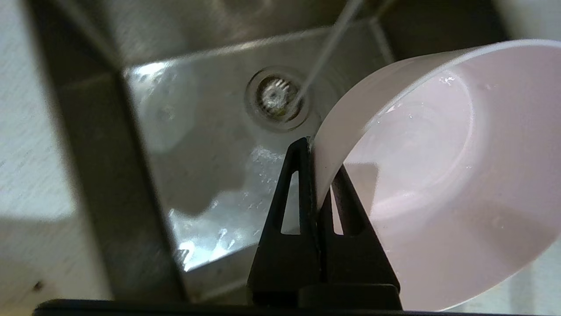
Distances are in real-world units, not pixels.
A straight line from point 233,184 to point 37,25 would be 30 cm long.
From the lens, point 352,54 is about 52 cm away.
The segment joining point 110,57 and point 352,54 has a length of 40 cm.
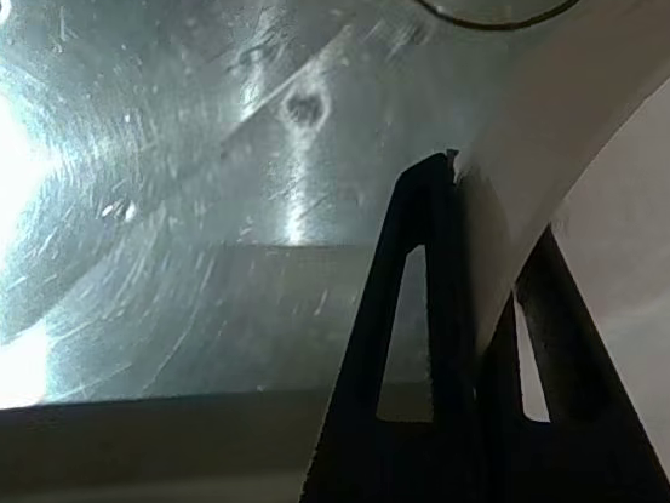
A straight line from point 85,325 to point 173,19 would be 12 cm long.
From the lens, point 85,325 is about 31 cm away.
The segment joining point 121,343 and point 227,195 has a length of 7 cm.
